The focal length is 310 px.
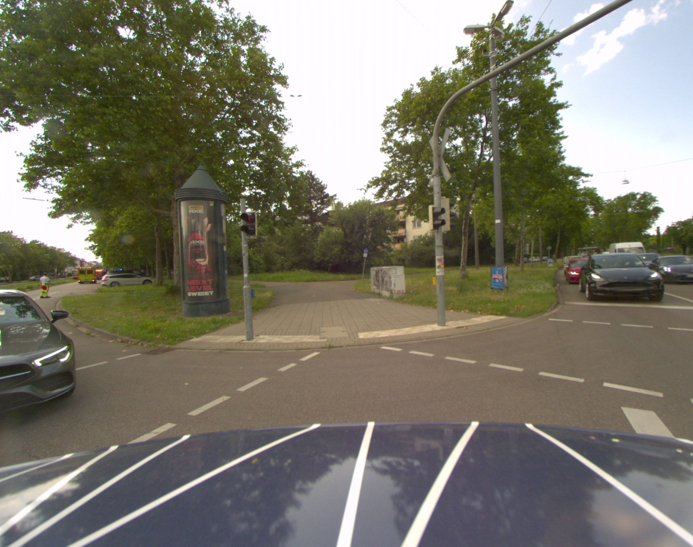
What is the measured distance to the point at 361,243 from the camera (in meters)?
32.5

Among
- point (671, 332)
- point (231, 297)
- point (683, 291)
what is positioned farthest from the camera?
point (231, 297)

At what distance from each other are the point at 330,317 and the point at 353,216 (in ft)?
76.1

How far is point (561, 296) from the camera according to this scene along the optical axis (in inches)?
482

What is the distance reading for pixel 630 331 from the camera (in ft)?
20.4

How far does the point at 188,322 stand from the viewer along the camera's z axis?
10.6 m

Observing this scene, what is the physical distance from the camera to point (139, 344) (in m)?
7.71

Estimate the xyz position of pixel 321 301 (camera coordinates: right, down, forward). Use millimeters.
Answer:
(-1141, 1362, 15066)

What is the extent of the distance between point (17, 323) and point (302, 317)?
6.71 meters

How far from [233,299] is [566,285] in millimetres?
18459

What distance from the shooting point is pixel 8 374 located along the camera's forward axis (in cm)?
360

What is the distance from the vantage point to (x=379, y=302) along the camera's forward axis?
1352 centimetres

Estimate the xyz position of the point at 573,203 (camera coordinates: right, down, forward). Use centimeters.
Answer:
(2711, -835, 3426)

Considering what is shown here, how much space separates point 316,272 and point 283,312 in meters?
20.3

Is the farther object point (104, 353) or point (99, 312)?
point (99, 312)

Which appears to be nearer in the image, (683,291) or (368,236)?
(683,291)

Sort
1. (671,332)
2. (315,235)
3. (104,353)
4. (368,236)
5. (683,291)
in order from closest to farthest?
(671,332) < (104,353) < (683,291) < (368,236) < (315,235)

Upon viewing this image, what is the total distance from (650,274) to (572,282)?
300 inches

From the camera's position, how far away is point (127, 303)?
15.7m

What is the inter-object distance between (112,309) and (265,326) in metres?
8.72

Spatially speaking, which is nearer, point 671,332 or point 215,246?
point 671,332

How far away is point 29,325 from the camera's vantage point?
470cm

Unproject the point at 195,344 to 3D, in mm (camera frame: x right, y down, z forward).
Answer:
(-3619, 1727, 7847)
